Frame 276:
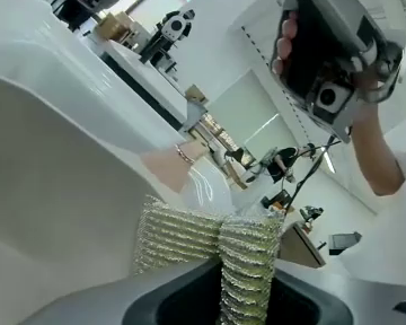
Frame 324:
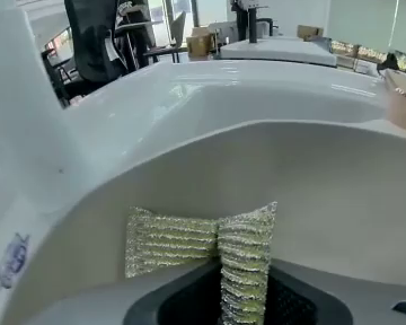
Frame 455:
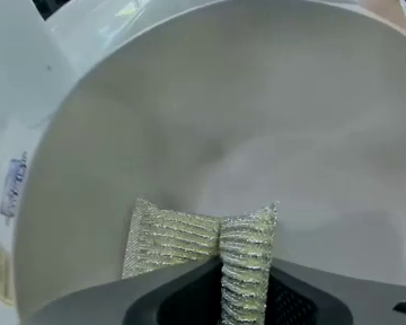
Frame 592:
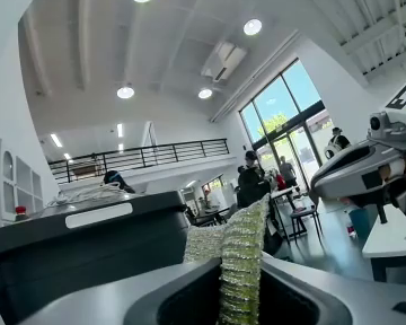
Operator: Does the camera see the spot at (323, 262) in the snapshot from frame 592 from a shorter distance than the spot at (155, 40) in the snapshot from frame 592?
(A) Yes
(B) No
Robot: A
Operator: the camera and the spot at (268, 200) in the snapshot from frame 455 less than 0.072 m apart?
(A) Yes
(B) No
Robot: B
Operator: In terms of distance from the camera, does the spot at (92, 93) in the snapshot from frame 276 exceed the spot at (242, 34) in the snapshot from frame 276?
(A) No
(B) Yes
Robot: A
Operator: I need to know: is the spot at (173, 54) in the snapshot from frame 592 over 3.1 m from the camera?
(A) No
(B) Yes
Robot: B
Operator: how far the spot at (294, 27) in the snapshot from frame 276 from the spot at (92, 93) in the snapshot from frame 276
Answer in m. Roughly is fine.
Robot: 0.2 m.
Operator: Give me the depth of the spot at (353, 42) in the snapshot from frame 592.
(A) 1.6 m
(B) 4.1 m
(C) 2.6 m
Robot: A
